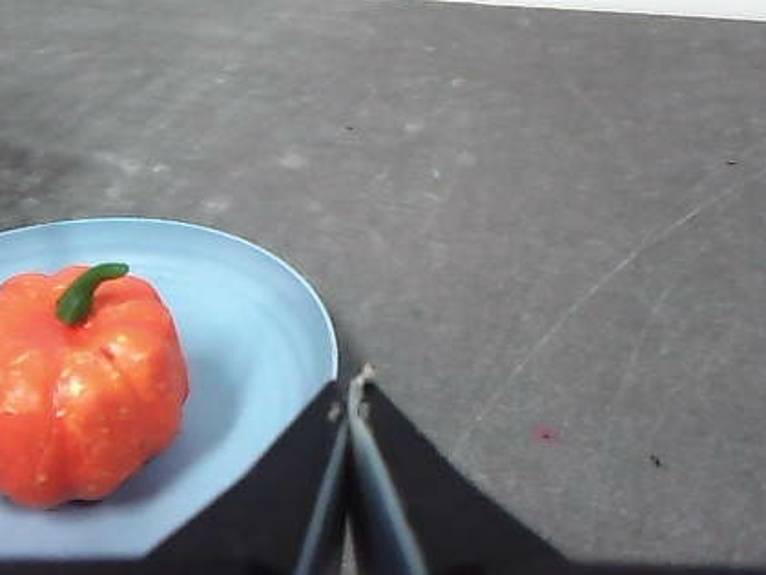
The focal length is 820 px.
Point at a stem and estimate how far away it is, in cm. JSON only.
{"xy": [73, 303], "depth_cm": 25.5}
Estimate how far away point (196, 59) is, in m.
0.615
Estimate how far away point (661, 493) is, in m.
0.274
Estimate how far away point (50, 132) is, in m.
0.507
